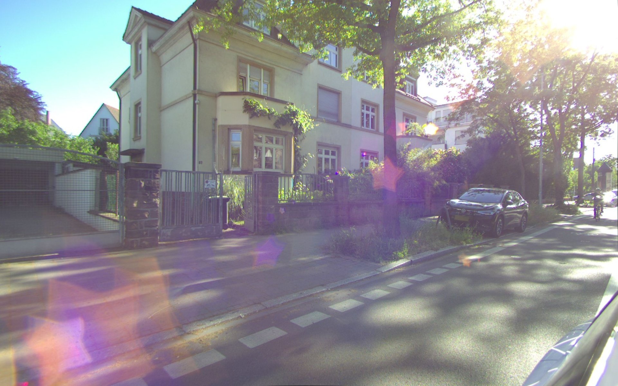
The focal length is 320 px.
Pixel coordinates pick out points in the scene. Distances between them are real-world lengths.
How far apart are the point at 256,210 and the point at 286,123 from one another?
6338 millimetres

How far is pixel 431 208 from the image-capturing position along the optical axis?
644 inches

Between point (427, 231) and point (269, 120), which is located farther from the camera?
point (269, 120)

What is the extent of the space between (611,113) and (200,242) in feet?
127

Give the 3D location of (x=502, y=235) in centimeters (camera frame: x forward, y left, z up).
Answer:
(1082, -670, -152)

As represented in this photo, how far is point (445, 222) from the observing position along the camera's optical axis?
32.7ft

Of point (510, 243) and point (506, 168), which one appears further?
point (506, 168)

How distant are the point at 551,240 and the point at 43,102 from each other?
5206 cm

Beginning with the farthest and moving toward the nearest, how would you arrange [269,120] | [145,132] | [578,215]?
[578,215]
[145,132]
[269,120]

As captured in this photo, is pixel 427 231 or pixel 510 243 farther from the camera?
pixel 510 243

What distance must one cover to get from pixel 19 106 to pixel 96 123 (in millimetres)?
16224

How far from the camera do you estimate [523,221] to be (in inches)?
480

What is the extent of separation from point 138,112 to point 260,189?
11.9 metres

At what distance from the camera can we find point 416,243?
7613mm

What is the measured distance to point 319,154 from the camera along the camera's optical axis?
18223mm

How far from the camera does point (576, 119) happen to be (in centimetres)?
3209

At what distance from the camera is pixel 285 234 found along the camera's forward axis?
929 cm

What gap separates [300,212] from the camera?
33.5ft

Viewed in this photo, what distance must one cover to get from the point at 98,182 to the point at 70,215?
11.9 feet

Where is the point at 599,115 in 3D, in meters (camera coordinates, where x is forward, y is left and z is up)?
(31.49, -29.08, 7.03)

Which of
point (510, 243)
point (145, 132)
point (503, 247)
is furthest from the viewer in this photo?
point (145, 132)

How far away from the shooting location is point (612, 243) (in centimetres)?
916

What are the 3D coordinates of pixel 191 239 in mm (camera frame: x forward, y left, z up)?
(8191, 2920, -1231)
